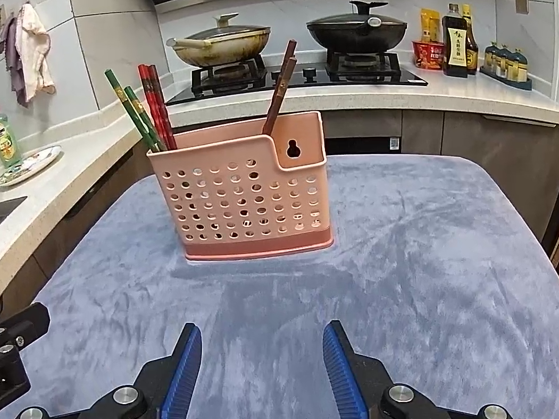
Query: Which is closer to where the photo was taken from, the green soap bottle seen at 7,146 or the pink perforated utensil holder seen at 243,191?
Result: The pink perforated utensil holder.
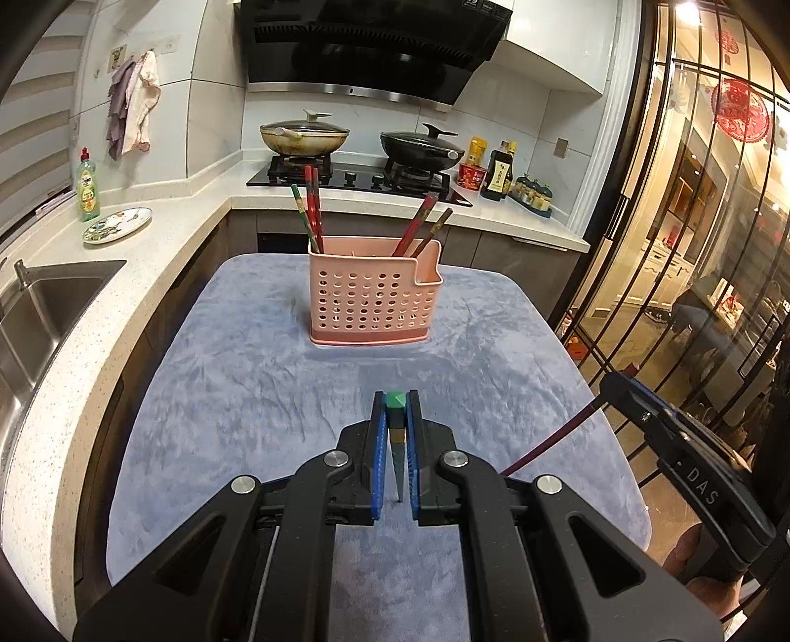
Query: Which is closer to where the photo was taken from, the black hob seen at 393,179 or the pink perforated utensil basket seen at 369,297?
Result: The pink perforated utensil basket.
